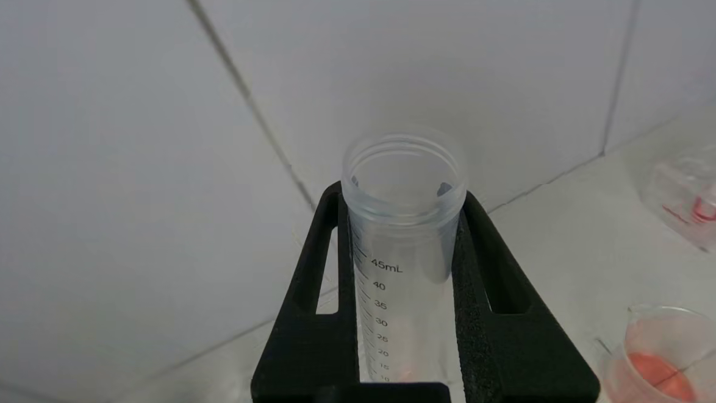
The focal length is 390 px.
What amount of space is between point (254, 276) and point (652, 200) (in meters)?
0.51

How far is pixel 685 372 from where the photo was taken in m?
0.37

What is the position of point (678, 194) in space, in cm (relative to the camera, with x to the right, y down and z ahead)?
(37.9, -0.8, 45.3)

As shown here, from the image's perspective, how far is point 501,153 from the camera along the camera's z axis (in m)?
0.50

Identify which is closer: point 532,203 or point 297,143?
point 297,143

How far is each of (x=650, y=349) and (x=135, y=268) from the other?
1.766 feet

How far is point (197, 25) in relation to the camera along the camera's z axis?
0.926ft

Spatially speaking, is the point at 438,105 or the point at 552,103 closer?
the point at 438,105

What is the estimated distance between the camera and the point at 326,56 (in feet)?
1.09

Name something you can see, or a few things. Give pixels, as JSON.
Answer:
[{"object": "emptied clear test tube", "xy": [403, 246]}]

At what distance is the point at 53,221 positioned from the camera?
0.34 m

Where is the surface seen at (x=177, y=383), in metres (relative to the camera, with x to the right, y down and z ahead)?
(-0.249, 0.252, 0.543)

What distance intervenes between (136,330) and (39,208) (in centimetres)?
20.7

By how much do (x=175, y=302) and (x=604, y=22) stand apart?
1.882ft

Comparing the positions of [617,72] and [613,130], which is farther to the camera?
[613,130]

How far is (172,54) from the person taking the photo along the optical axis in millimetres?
289

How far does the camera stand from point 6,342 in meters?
0.42

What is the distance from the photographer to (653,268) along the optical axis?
0.45m
